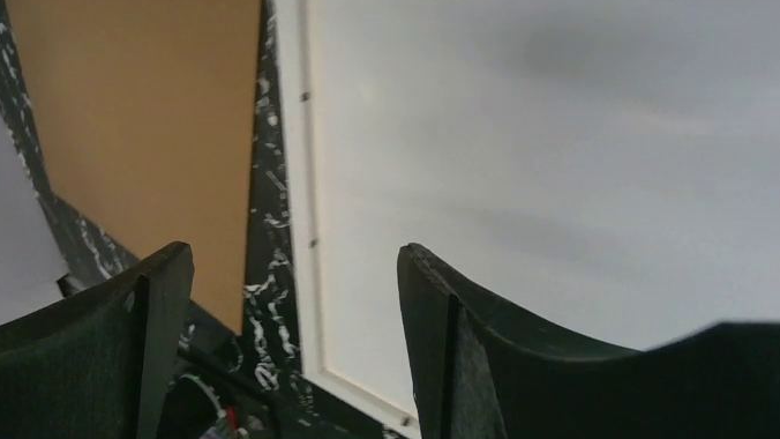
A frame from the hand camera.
Would the white sheet at (544, 143) remain out ahead of the end effector after it moves 10 cm forward? Answer yes or no.
Answer:
no
side-to-side offset of the white sheet at (544, 143) from fingertips
(Unit: cm)
Answer:
right: 10.9 cm
